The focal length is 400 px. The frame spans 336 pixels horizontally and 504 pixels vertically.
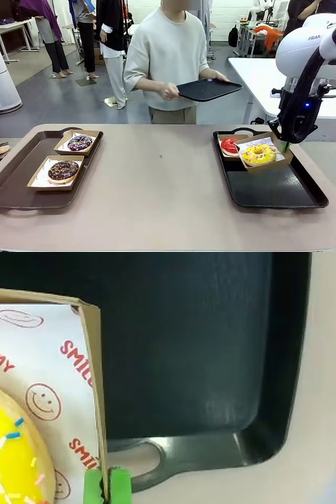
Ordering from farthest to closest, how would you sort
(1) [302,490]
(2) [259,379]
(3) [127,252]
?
1. (1) [302,490]
2. (2) [259,379]
3. (3) [127,252]

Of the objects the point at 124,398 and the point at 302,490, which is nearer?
the point at 124,398

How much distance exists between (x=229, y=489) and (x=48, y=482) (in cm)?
25.0

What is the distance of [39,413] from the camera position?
5.64 inches

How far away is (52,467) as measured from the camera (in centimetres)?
15.3

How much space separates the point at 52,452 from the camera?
15.4 cm

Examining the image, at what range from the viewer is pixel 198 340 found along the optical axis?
0.29 m

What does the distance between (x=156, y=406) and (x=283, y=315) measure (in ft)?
0.39

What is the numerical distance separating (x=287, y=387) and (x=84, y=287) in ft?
0.54

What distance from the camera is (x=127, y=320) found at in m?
0.27

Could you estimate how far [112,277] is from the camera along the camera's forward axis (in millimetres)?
258

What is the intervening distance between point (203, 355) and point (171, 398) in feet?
0.14

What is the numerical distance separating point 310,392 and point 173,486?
148 millimetres

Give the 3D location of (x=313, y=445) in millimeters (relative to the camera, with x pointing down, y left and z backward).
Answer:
(62, -139, -357)

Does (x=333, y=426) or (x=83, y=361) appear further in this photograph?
(x=333, y=426)

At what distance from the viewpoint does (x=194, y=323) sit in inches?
11.07

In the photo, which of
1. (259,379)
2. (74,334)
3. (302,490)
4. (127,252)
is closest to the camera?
(74,334)

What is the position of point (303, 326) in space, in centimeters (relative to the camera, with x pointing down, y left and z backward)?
(-3.6, -9.5, -26.4)

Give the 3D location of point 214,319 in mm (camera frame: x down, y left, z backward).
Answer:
(-42, -34, -282)

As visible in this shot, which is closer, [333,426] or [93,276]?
[93,276]

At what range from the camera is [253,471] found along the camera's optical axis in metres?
0.36

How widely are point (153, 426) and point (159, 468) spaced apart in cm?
3.5

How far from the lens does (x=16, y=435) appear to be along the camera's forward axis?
13.3 centimetres
